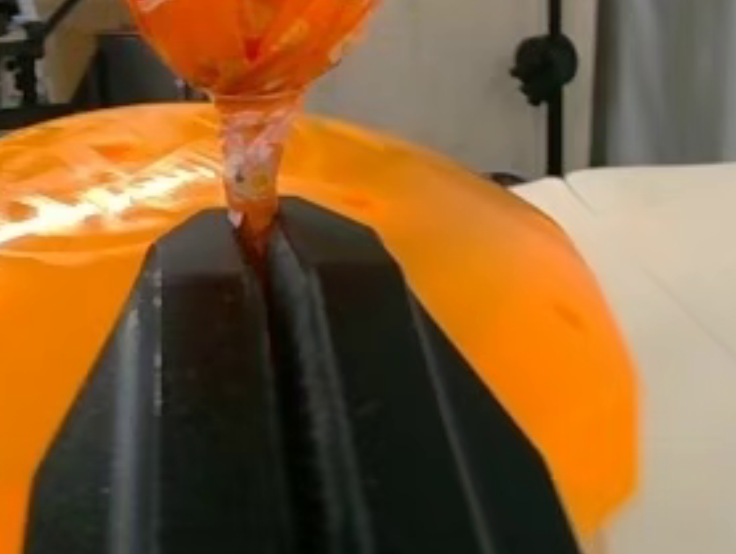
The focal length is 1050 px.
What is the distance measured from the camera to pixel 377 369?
7.2 cm

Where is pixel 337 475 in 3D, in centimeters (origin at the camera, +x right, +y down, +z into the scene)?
(-0.2, 1.2, 6.4)

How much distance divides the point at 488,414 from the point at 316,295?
17 millimetres

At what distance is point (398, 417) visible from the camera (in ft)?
0.223

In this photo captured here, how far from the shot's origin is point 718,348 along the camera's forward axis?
0.528 meters

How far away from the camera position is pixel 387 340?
7.5cm

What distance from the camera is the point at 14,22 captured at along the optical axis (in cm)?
30.4

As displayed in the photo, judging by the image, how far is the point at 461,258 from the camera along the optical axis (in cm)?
15.4

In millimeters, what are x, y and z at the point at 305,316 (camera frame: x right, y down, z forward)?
(-5, 3, 79)

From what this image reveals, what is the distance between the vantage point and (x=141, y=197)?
155 mm

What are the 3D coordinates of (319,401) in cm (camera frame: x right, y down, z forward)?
(-0.3, 0.8, 6.9)

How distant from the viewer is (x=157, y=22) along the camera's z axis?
8.9 cm

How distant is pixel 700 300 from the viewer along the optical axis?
22.49 inches
